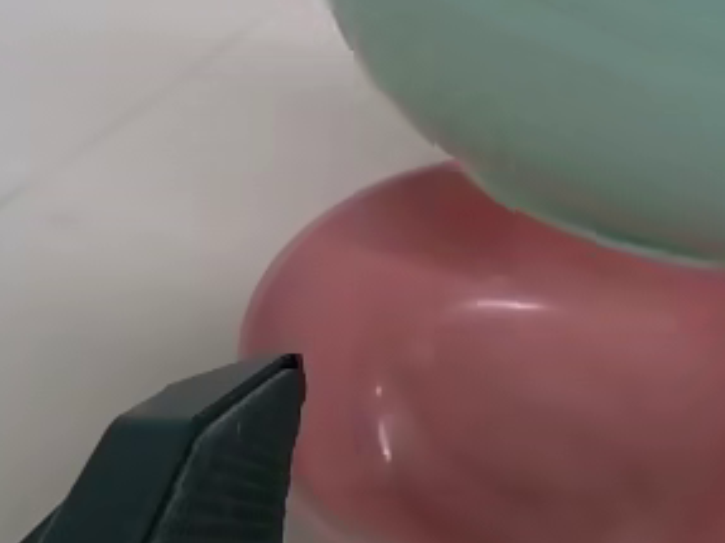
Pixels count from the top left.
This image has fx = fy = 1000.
- measured depth of point 519,526 (centimeters): 22.1
- farther item, point 269,516 vs point 612,349: point 612,349
- the pink bowl at 554,433/point 89,170 farther from lens: point 89,170
